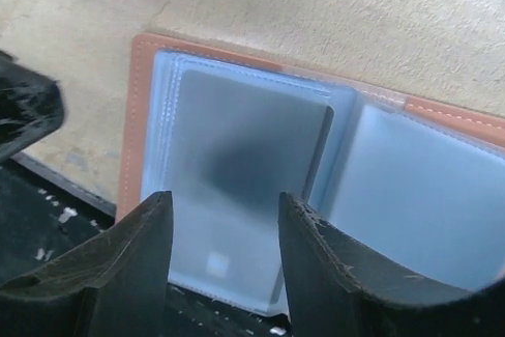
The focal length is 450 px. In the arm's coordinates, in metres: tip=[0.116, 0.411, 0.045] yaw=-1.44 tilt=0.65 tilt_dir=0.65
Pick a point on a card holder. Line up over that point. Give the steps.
Card holder: at (259, 134)
Spot straight below the gripper: (244, 184)
Offset right in the image: about 0.006 m
Offset up in the image: about 0.020 m
Image right, in the arm's axes = (cos(yaw), sin(yaw)) = (cos(-1.44), sin(-1.44)) = (0.130, -0.991)
Image up, in the arm's axes = (-sin(yaw), cos(yaw)) = (0.991, 0.130)
Move = offset right * image right + offset up * image up = 0.006 * (0.130, -0.991) + 0.020 * (0.991, 0.130) = (0.021, -0.003) m
Target = tip + move = (0.116, 0.411) + (0.021, -0.003) = (0.137, 0.408) m
Distance to move = sqrt(0.021^2 + (-0.003)^2) = 0.021 m
Lined up before the move (within 0.02 m)? 0.021 >= 0.02, so no
